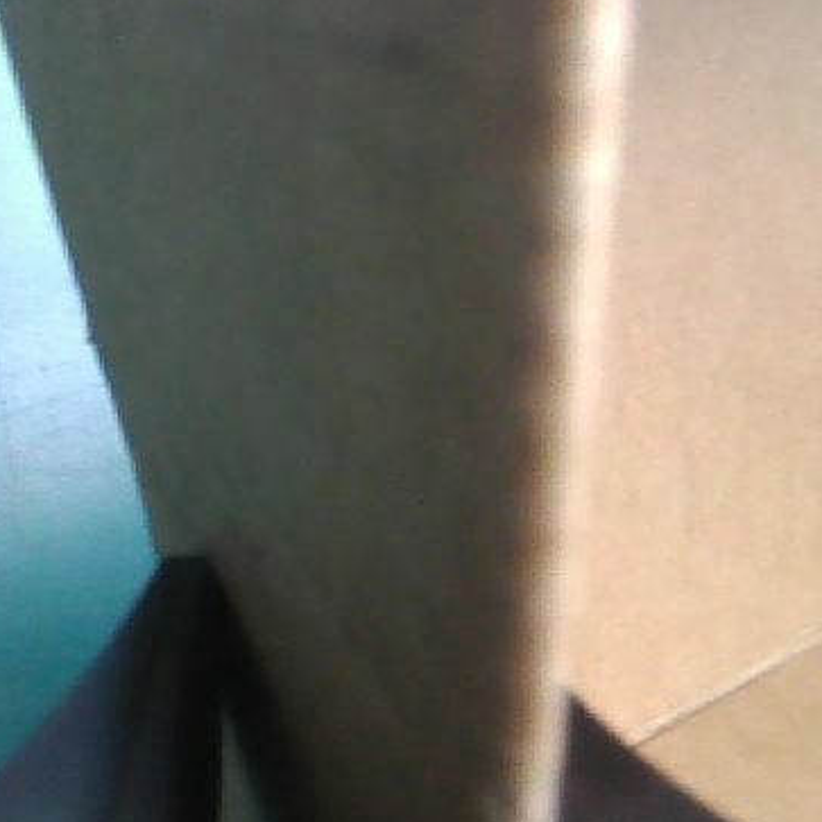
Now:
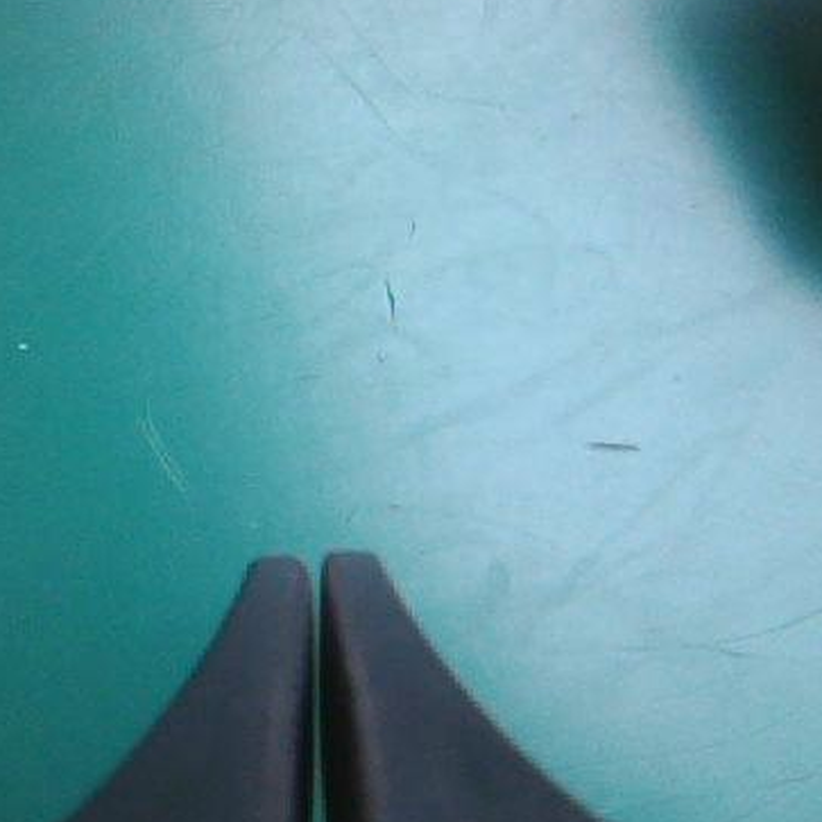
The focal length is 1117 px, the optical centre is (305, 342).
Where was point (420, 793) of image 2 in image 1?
on the gripper
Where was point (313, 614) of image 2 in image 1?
on the gripper
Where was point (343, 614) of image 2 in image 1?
on the gripper
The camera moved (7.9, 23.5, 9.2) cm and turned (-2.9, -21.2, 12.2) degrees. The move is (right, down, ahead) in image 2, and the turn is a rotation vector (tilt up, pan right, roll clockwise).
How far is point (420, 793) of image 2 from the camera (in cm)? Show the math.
In image 1: it moves with the camera, so can't triangulate
Depth by eye ≈ 7.4 cm
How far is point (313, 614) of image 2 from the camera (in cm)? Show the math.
In image 1: it moves with the camera, so can't triangulate
Depth by eye ≈ 10.3 cm
